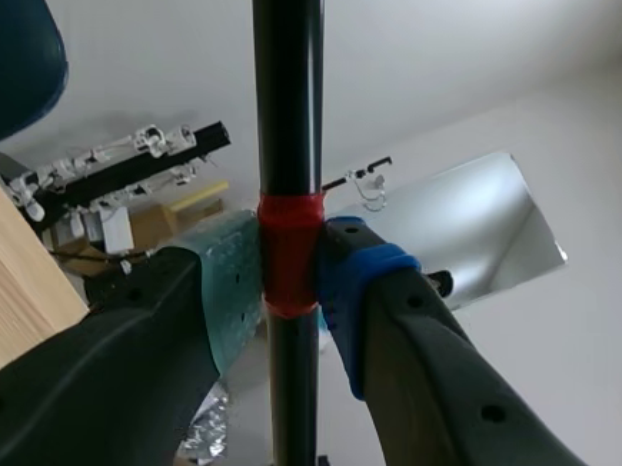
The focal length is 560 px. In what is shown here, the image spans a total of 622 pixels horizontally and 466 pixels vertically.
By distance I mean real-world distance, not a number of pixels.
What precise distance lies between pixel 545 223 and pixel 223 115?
1.533 m

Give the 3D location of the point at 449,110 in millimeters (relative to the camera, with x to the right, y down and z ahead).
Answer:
(641, -565, 2542)

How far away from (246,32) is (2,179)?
3.001 feet

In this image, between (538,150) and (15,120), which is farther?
(538,150)

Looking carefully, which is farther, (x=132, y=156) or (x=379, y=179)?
(x=379, y=179)

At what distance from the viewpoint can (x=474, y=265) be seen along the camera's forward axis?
8.482ft

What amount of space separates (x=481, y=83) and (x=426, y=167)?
18.50 inches

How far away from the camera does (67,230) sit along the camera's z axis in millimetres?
2089

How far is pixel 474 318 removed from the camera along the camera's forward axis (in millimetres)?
2468

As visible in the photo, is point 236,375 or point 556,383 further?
point 236,375

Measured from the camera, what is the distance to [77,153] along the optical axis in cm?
195.8

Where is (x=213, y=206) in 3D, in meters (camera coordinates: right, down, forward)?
(-0.450, -0.125, 2.641)

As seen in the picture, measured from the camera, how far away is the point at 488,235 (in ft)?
8.513

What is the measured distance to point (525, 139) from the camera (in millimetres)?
2601

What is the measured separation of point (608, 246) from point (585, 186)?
0.294m

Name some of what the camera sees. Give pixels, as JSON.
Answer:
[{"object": "rod", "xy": [286, 50]}]

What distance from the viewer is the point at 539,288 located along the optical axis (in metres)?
2.438

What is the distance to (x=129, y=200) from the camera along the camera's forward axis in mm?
2145
